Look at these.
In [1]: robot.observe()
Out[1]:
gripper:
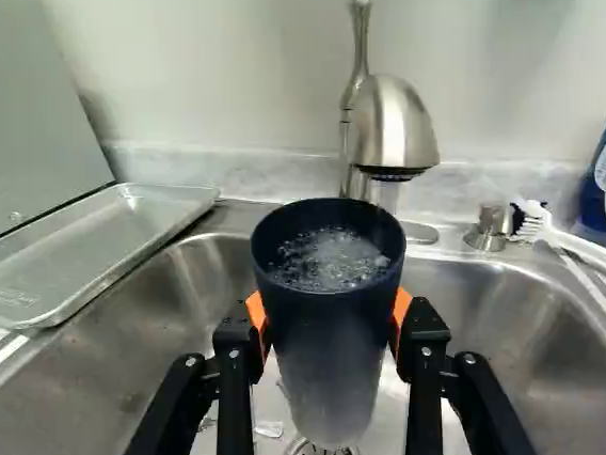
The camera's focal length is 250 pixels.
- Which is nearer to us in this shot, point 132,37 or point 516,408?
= point 516,408
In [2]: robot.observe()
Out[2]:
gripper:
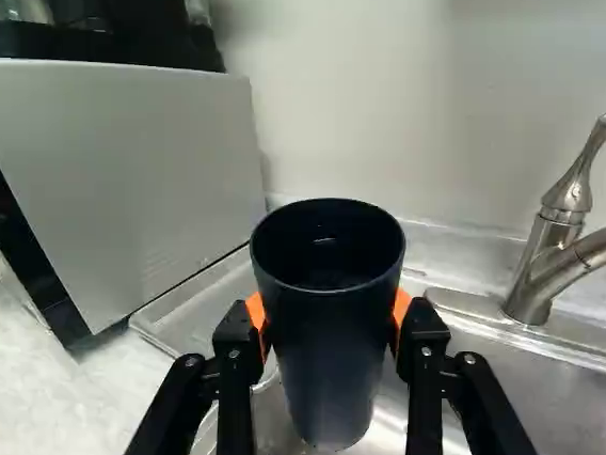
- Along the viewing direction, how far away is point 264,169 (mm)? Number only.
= 618
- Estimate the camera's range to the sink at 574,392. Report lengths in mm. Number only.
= 275
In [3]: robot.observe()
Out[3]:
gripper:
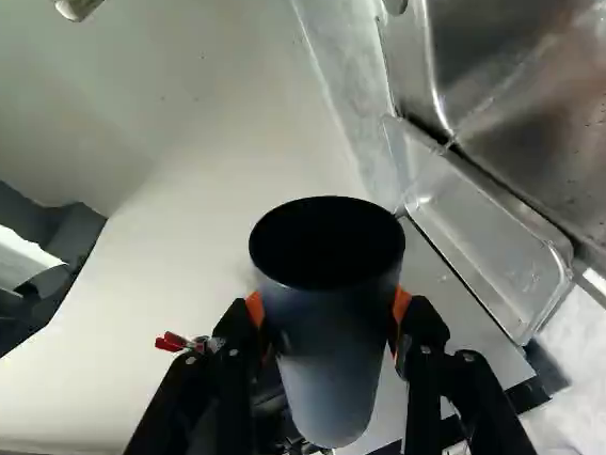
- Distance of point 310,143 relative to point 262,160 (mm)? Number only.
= 93
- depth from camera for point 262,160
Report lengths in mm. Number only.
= 470
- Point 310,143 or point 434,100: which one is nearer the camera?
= point 434,100
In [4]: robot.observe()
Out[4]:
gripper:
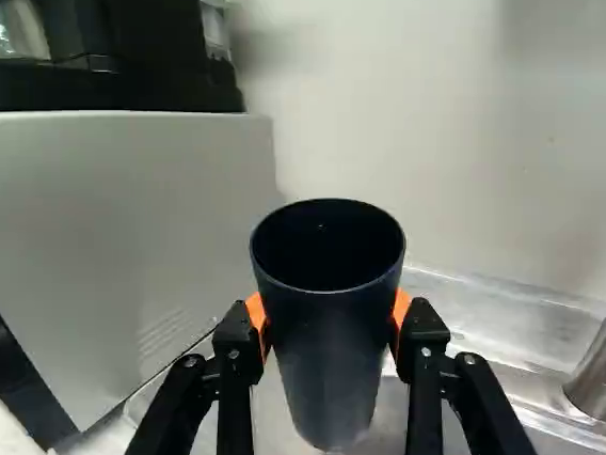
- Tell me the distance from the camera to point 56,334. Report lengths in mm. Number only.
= 234
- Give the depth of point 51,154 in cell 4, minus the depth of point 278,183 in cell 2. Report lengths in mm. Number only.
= -396
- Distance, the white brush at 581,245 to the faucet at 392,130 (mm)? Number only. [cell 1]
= 355
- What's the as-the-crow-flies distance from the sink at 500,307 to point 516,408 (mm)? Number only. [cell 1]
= 149
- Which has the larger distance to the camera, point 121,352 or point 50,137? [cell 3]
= point 121,352
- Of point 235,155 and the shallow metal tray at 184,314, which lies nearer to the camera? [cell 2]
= shallow metal tray at 184,314
